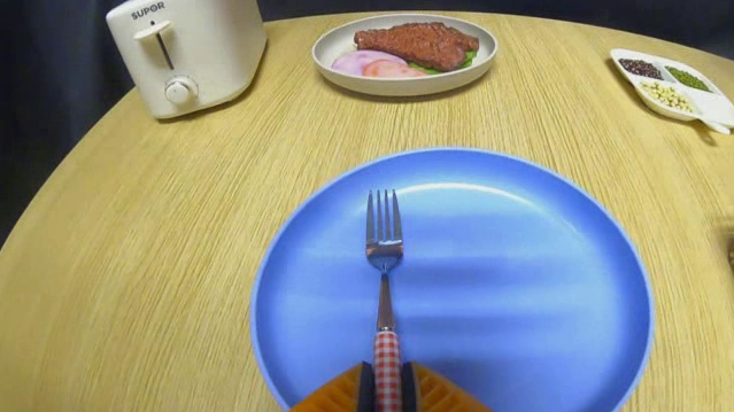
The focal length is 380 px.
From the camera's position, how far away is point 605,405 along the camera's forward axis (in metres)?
0.12

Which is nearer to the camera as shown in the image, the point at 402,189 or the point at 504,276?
the point at 504,276

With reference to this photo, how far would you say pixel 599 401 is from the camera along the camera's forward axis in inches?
4.91

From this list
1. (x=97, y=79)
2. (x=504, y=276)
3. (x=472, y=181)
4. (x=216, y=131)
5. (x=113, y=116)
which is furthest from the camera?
(x=97, y=79)

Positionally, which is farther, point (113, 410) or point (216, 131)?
point (216, 131)

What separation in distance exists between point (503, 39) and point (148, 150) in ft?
1.51

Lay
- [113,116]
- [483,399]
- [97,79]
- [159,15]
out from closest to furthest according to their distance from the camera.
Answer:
[483,399] → [159,15] → [113,116] → [97,79]

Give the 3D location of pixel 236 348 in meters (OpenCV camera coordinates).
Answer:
(-0.073, 0.089, 0.185)

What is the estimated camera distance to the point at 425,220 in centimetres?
22.4

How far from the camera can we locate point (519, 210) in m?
0.22

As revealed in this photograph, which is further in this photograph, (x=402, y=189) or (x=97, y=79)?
(x=97, y=79)

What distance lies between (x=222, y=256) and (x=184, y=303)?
0.04 meters

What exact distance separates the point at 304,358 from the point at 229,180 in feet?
0.58

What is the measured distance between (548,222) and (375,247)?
4.19 inches

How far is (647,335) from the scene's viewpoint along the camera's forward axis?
132 mm

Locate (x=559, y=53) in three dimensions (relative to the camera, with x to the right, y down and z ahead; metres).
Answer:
(0.241, -0.226, 0.397)

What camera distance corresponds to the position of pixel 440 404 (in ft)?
0.34

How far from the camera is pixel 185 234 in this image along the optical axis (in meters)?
0.25

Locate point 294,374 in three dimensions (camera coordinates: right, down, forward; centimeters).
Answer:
(-3.6, 9.2, 16.0)

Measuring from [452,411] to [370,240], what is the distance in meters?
0.13

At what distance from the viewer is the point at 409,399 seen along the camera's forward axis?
108mm

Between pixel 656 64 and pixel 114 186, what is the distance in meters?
0.64

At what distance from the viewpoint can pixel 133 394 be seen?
16.4 centimetres
